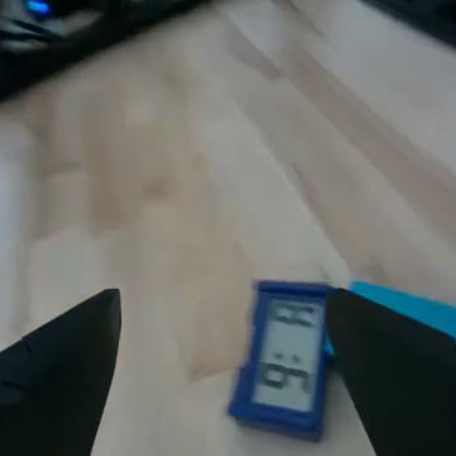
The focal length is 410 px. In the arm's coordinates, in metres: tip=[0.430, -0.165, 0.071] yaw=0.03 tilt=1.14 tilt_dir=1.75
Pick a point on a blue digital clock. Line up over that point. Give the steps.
Blue digital clock: at (276, 404)
Spot straight below the gripper: (273, 403)
Offset right in the image ≈ 0.001 m
Offset up in the image ≈ -0.001 m
Image right, in the arm's axes = (cos(yaw), sin(yaw)) = (cos(0.03), sin(0.03)) = (1.000, 0.030)
Image up, in the arm's axes = (-sin(yaw), cos(yaw)) = (-0.030, 1.000)
Move = offset right * image right + offset up * image up = 0.001 * (1.000, 0.030) + (-0.001) * (-0.030, 1.000) = (0.001, -0.001) m
Goal = tip + move = (0.430, -0.165) + (0.001, -0.001) = (0.431, -0.166) m
Length of the move = sqrt(0.001^2 + (-0.001)^2) = 0.001 m
Lined up to begin with (within 0.02 m)? 0.001 < 0.02, so yes
